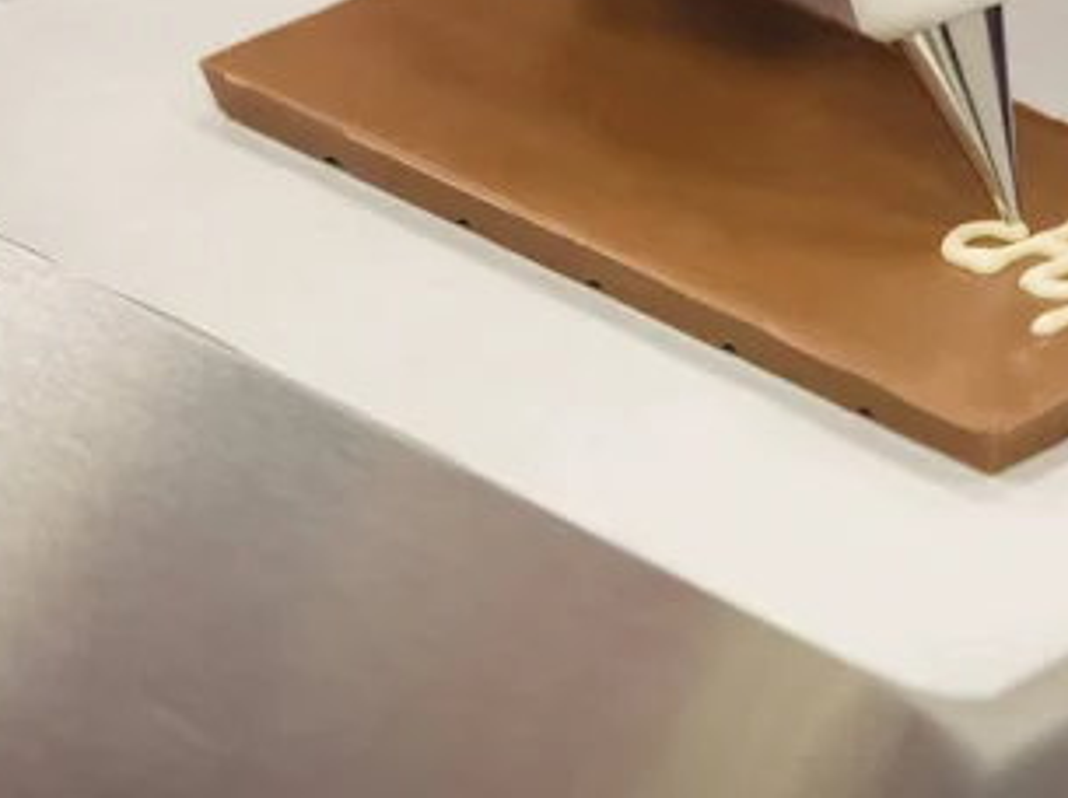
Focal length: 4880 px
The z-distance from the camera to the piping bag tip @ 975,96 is 62.9 centimeters.
